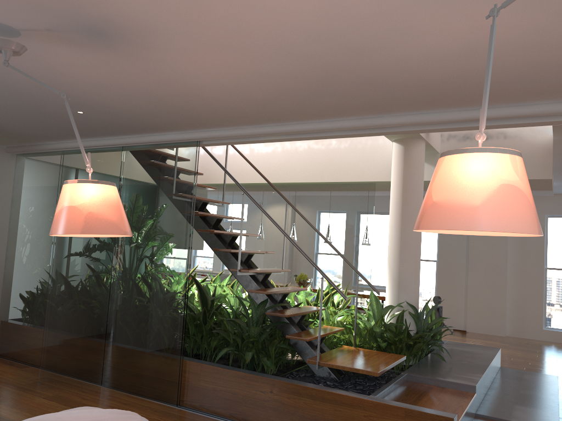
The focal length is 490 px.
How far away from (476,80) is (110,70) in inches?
80.5

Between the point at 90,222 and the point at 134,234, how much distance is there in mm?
2560

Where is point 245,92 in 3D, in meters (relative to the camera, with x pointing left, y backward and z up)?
(0.22, -3.05, 0.74)

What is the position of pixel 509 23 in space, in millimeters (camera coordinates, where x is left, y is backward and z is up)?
(-918, -1955, 753)

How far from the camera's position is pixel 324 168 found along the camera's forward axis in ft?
20.4

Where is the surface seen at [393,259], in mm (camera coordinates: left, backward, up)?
(-1123, -4848, -489)

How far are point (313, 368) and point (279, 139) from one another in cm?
192

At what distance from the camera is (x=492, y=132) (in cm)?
528

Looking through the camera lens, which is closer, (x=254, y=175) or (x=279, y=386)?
(x=279, y=386)

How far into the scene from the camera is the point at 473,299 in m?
9.49

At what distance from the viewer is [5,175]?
5.53 m

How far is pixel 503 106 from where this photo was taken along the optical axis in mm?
3004

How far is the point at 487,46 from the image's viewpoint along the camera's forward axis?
7.16 feet

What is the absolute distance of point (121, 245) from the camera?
15.1 ft

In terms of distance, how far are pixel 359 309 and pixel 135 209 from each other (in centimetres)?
298

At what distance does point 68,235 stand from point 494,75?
2.26 meters

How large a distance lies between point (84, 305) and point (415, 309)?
323cm

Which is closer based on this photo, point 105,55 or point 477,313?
point 105,55

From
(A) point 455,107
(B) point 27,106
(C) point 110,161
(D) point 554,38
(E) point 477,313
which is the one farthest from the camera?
(E) point 477,313

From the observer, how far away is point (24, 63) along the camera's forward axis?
109 inches

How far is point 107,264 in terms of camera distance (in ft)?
15.3

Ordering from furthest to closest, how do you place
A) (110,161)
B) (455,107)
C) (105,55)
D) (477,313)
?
(477,313), (110,161), (455,107), (105,55)

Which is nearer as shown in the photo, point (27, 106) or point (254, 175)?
point (27, 106)
